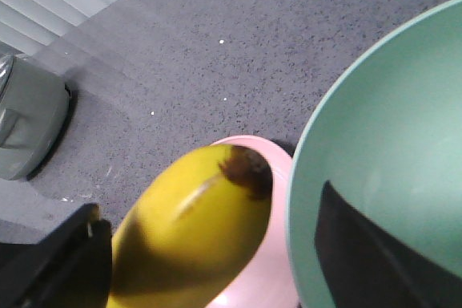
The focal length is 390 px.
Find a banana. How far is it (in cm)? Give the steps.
Pixel: (194, 229)
Endpoints: (138, 200), (230, 281)
Size in pixels = √((230 - 138)² + (281 - 200)²) = 123 px
Real size ≈ 3.5 cm
Distance = focal length × real size / size in pixels = 390 × 3.5 / 123 = 11.1 cm
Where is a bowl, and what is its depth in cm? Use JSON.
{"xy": [383, 137], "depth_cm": 24.2}
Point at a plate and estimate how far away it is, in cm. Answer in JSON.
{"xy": [262, 294], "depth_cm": 31.4}
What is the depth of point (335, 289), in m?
0.102
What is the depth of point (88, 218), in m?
0.100
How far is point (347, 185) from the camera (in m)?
0.236
